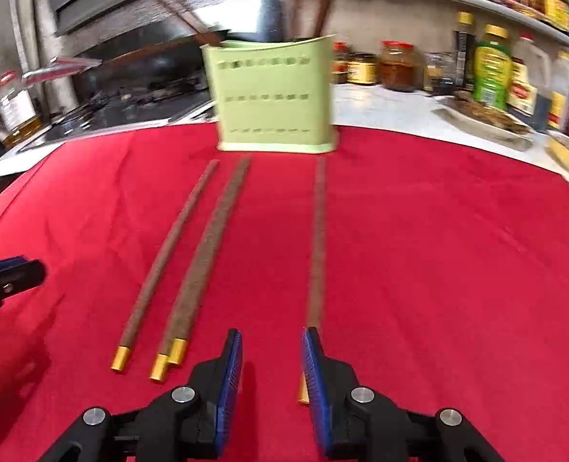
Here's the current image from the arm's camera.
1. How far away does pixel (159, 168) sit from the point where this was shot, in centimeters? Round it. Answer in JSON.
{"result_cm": 34}
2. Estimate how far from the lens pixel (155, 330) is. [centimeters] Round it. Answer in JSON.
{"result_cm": 16}
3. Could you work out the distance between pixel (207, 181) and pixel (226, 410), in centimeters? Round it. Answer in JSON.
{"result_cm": 25}
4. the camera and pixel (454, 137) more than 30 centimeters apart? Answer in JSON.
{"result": true}
